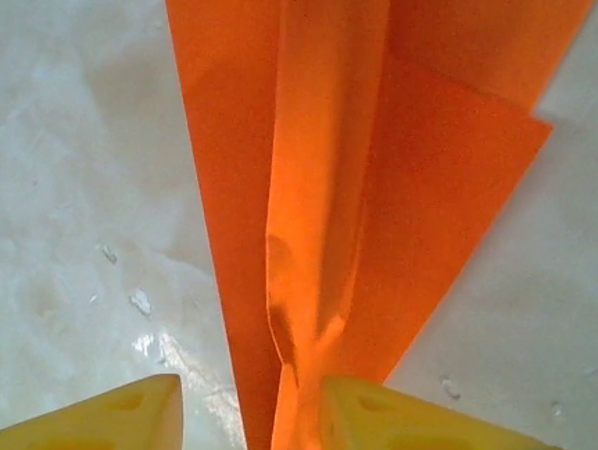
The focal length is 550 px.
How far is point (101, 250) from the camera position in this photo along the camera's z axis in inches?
5.40

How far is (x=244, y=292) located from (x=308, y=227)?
0.026m

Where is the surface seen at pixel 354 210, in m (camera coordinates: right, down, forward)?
(0.011, -0.003, 0.109)

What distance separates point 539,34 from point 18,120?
139 millimetres

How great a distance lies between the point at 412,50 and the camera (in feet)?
0.371

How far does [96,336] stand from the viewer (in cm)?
13.4

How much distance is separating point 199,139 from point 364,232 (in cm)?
4.8

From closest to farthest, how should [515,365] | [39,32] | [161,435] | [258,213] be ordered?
[161,435] → [515,365] → [258,213] → [39,32]

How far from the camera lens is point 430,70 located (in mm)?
112

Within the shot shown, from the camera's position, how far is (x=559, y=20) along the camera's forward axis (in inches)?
4.15

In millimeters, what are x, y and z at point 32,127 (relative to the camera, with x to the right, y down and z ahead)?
(-79, -29, 153)

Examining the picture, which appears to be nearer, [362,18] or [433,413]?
[433,413]

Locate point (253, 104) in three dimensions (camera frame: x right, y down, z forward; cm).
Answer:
(-1.1, -2.8, 12.8)

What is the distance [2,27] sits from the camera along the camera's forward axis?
0.541 feet

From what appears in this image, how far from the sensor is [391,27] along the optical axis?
11.5 centimetres

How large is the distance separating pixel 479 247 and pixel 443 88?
32 mm

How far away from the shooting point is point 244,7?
13.2 cm

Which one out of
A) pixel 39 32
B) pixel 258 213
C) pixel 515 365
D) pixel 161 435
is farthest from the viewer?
pixel 39 32

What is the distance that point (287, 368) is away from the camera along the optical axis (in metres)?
0.105

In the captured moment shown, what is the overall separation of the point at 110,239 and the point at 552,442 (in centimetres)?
10.4

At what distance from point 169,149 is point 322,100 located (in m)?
0.047

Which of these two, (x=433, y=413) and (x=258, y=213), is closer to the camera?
(x=433, y=413)
